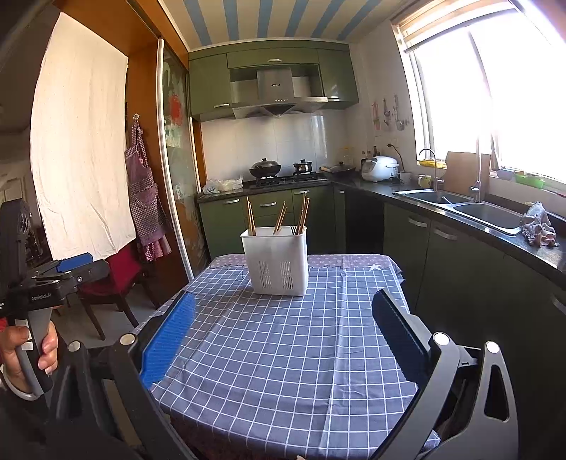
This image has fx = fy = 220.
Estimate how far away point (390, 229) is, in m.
1.143
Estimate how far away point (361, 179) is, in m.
1.853
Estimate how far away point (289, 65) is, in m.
1.766
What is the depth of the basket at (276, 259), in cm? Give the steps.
Real size: about 14.0 cm
Edges: (247, 263), (307, 260)
Apparent size = sqrt((307 - 247)^2 + (263 - 260)^2) = 60 px
Distance = focal length * real size / apparent size = 220 * 14.0 / 60 = 51.3 cm
